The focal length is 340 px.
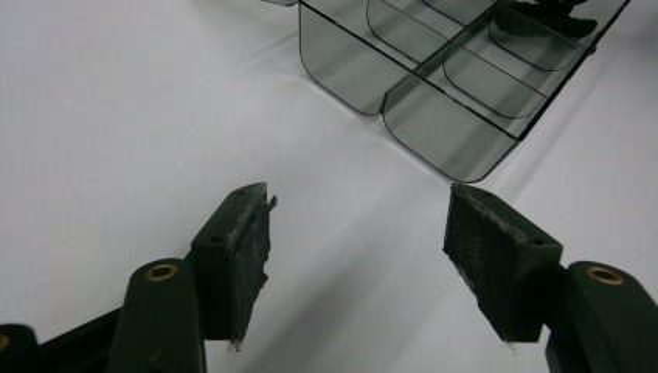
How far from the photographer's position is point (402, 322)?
138mm

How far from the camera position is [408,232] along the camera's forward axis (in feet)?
0.519

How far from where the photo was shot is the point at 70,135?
0.551ft

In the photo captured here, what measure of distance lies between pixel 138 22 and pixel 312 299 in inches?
8.03

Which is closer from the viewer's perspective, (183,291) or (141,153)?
(183,291)

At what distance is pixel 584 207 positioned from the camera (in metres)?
0.173

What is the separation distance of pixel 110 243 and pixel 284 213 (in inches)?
2.96

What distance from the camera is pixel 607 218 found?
0.562 feet

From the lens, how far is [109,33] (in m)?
0.206

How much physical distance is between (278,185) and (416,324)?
0.087m

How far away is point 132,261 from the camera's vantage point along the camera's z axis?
0.141 metres

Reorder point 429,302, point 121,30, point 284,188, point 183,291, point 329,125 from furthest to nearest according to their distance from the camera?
point 121,30 → point 329,125 → point 284,188 → point 429,302 → point 183,291

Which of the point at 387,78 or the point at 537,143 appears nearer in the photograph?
the point at 387,78

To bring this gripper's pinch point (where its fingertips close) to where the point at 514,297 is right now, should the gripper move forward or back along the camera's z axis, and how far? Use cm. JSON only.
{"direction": "back", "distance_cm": 4.2}

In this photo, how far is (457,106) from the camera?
139 millimetres

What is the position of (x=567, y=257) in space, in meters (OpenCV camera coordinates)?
(0.113, 0.033, 0.159)

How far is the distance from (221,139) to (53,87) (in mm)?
99

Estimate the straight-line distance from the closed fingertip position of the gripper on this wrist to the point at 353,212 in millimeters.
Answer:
47

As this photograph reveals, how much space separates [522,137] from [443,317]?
3.17 inches

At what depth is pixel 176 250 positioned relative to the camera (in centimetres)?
14.5

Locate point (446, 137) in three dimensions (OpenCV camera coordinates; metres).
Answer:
(0.054, -0.023, 0.155)

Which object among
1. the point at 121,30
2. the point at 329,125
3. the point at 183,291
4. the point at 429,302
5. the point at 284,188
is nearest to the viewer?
the point at 183,291

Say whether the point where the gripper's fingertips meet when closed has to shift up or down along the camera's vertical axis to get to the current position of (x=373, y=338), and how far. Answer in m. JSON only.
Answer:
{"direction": "down", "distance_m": 0.053}

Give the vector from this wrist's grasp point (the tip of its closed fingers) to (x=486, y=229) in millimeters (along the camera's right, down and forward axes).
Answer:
(28, 3, -33)

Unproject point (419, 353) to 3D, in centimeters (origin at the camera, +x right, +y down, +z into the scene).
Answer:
(3.6, 6.6, 13.3)

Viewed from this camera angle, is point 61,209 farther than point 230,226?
Yes

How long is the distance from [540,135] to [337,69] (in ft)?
0.409
